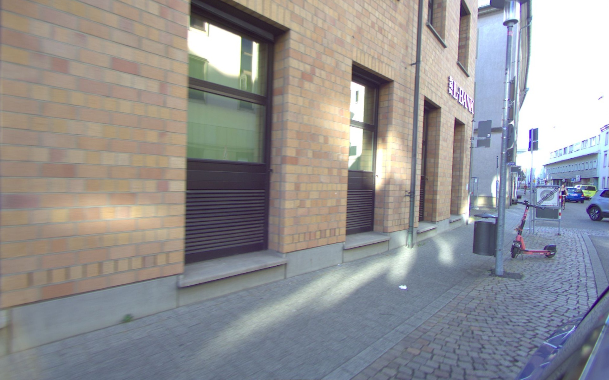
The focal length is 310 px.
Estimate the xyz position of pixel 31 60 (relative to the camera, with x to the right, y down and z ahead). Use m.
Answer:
(-2.18, -0.99, 2.55)

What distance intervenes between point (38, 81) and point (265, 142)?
2691 mm

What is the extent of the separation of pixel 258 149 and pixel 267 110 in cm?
62

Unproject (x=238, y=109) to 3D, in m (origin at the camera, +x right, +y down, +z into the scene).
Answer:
(-0.91, -1.10, 4.64)

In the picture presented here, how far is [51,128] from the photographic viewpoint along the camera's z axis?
8.70 feet

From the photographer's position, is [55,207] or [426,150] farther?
[426,150]

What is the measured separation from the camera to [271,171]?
4.74m

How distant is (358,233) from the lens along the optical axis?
6.46 m

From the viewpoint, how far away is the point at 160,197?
3.32 m

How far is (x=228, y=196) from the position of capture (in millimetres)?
4329

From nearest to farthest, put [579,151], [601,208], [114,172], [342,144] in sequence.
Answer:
[114,172] → [342,144] → [601,208] → [579,151]

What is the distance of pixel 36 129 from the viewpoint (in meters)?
2.59

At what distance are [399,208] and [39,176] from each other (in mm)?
6205

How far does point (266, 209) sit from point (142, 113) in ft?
7.26

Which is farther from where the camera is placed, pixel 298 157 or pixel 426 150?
pixel 426 150

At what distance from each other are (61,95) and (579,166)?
2860 inches

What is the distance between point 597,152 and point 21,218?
65.0 meters

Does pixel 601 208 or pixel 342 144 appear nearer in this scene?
pixel 342 144

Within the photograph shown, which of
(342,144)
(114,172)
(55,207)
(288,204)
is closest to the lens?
(55,207)

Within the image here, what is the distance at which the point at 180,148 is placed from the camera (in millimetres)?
3787

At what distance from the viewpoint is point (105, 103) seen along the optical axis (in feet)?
9.61

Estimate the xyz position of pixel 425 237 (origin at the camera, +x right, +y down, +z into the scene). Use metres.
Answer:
(3.23, 1.28, 8.10)

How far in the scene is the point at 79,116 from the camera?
9.17 ft
